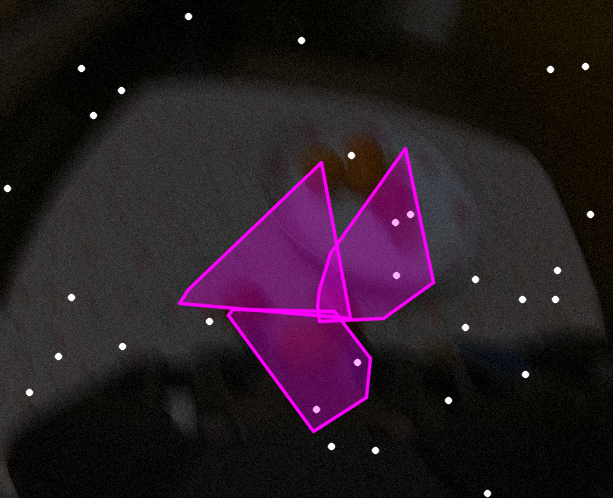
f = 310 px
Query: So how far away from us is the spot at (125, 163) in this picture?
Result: 25.0 cm
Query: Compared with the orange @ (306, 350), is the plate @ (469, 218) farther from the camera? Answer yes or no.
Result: yes
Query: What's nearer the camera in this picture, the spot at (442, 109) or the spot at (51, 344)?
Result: the spot at (51, 344)
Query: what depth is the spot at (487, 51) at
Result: 84.6 cm
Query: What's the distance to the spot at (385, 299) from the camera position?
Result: 22.0 cm
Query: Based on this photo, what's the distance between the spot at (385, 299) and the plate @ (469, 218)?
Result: 10.7 cm
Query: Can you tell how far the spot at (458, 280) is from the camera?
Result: 23.9 cm
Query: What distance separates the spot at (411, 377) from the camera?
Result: 8.2 cm
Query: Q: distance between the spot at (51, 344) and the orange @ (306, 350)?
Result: 17.8 cm
